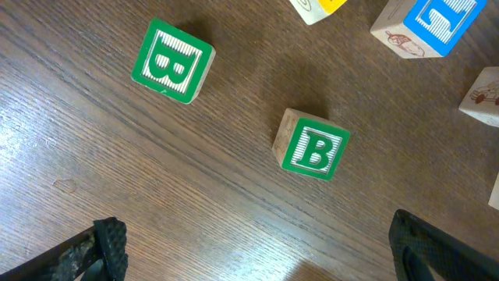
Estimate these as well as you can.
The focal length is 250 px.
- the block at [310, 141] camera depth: 13.3 centimeters.
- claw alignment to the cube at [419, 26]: 8.3 centimeters to the right, 6.8 centimeters up.
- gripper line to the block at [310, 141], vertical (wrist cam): 1.3 centimeters up.
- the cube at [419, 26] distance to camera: 12.1 centimeters.
